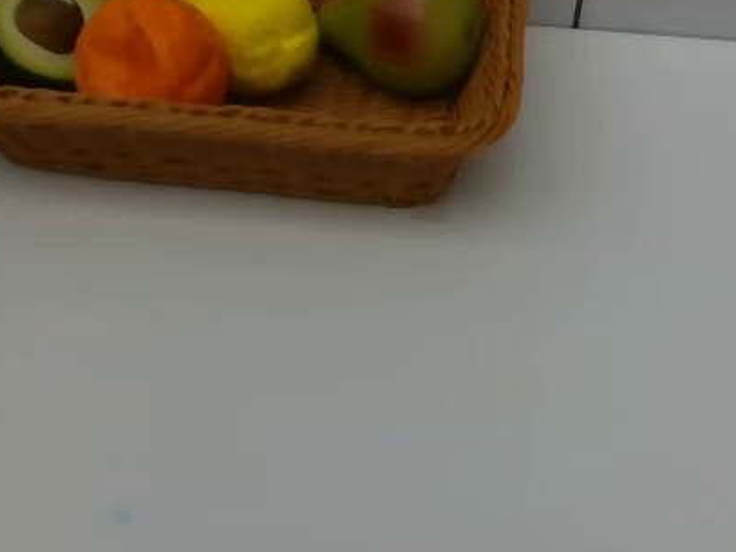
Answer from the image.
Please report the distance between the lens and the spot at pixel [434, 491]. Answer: 41.4 centimetres
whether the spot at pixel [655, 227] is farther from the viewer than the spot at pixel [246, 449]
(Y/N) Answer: Y
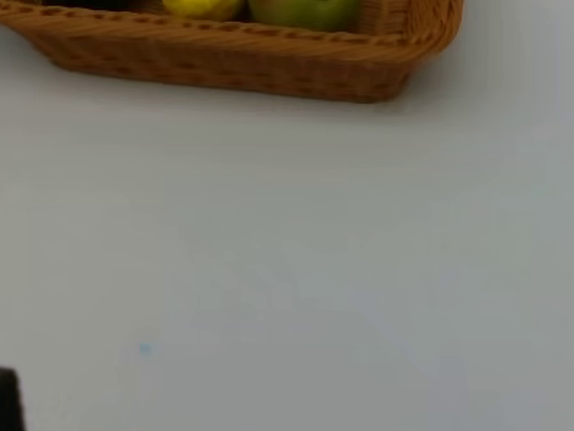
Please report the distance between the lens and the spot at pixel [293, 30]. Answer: 49.7 centimetres
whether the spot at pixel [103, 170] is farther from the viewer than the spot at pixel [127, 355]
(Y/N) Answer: Y
